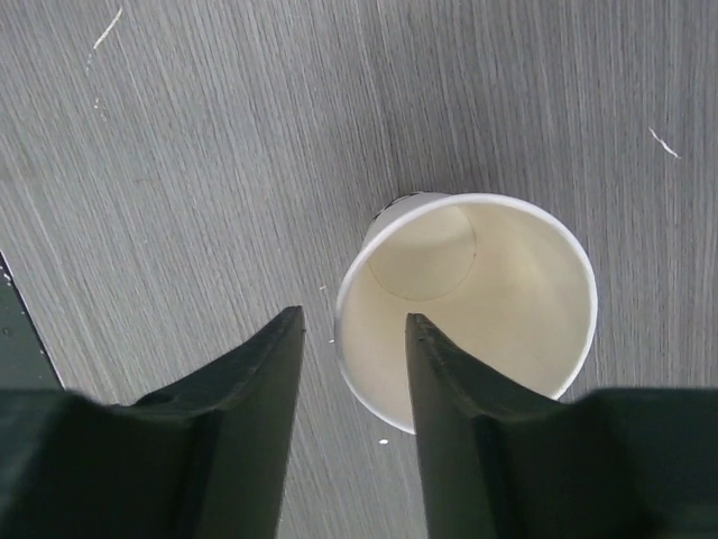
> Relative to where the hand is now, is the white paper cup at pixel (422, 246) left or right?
Right
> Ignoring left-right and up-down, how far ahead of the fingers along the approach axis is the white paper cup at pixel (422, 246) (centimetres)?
8.7 cm
